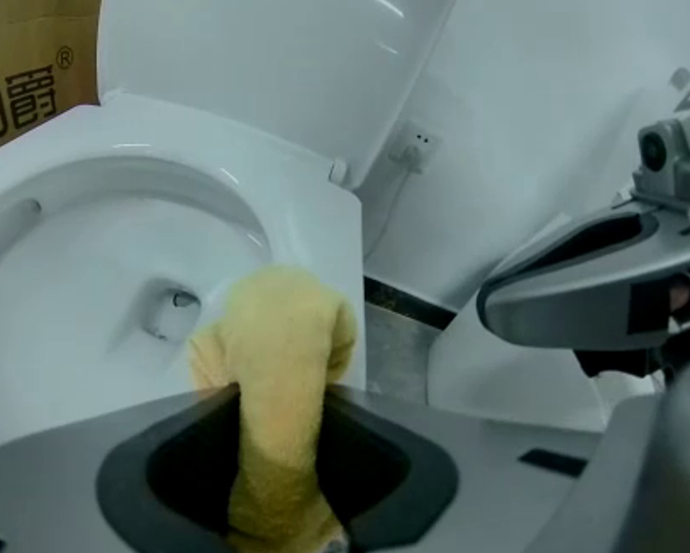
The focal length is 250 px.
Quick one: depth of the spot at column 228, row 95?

The camera is 21.5 cm from the spot at column 228, row 95.

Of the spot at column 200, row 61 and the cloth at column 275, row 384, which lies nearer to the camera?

The cloth at column 275, row 384 is the nearer one.

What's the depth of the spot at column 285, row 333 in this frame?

That's 9.3 cm.

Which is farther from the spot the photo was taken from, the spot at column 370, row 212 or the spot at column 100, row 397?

I think the spot at column 370, row 212.

